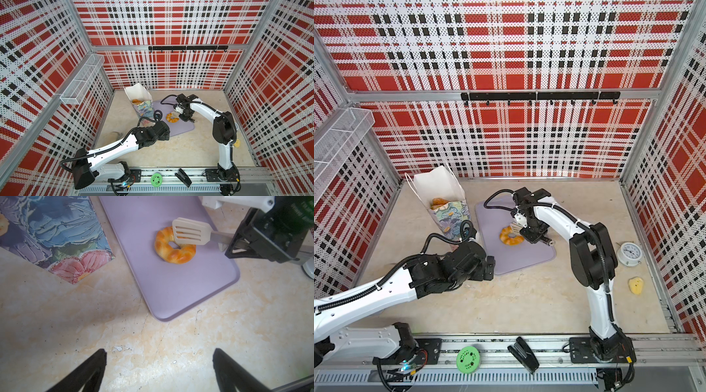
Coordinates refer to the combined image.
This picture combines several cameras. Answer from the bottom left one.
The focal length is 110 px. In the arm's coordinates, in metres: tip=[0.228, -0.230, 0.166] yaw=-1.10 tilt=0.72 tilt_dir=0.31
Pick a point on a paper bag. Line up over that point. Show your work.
Paper bag: at (56, 229)
Going straight down, the gripper lands at: (147, 335)
Offset right in the picture ≈ -0.134 m
Offset up in the picture ≈ 0.141 m
Picture right, in the arm's axes = (cos(yaw), sin(yaw)) = (cos(-1.10), sin(-1.10)) = (0.454, -0.891)
Picture up, in the arm's axes = (-sin(yaw), cos(yaw)) = (0.891, 0.454)
Move = offset right × picture right + offset up × picture up = -0.134 × (0.454, -0.891) + 0.141 × (0.891, 0.454) = (0.065, 0.183) m
Goal = tip + move = (0.228, -0.230) + (0.065, 0.183) = (0.293, -0.047) m
Length of the move = √(0.065² + 0.183²) = 0.194 m
Lined up to begin with (within 0.02 m)? 0.194 ≥ 0.02, so no
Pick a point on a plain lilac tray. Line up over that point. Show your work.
Plain lilac tray: at (169, 284)
Going straight down, the gripper lands at: (147, 335)
Offset right in the picture ≈ 0.052 m
Offset up in the picture ≈ 0.113 m
Picture right, in the arm's axes = (cos(yaw), sin(yaw)) = (cos(-1.10), sin(-1.10)) = (0.454, -0.891)
Picture up, in the arm's axes = (-sin(yaw), cos(yaw)) = (0.891, 0.454)
Move = offset right × picture right + offset up × picture up = 0.052 × (0.454, -0.891) + 0.113 × (0.891, 0.454) = (0.124, 0.005) m
Goal = tip + move = (0.228, -0.230) + (0.124, 0.005) = (0.352, -0.225) m
Length of the move = √(0.124² + 0.005²) = 0.124 m
Lined up to begin with (within 0.02 m)? 0.124 ≥ 0.02, so no
